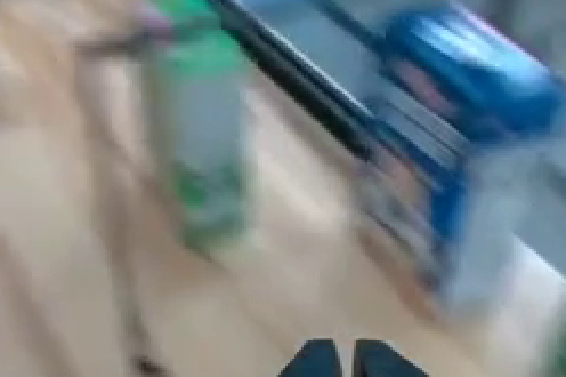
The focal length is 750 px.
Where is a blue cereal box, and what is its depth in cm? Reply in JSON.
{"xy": [469, 99], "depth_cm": 27.2}
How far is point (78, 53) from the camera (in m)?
0.583
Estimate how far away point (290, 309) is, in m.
0.349
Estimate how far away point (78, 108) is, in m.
0.532
